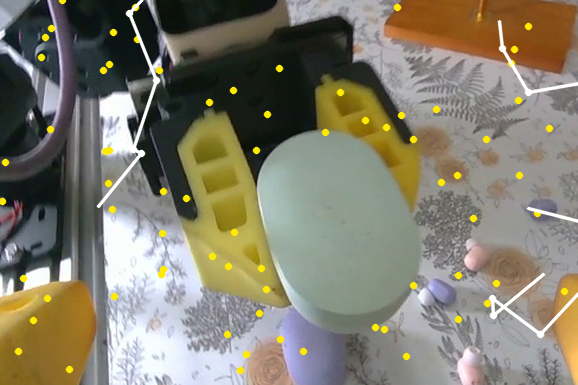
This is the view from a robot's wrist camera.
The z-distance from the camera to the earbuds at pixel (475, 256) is 14.1 inches.
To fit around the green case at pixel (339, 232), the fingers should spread 1.5 inches.
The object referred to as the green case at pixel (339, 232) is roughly 2.3 inches long.
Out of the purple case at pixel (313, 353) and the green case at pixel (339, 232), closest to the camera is the green case.
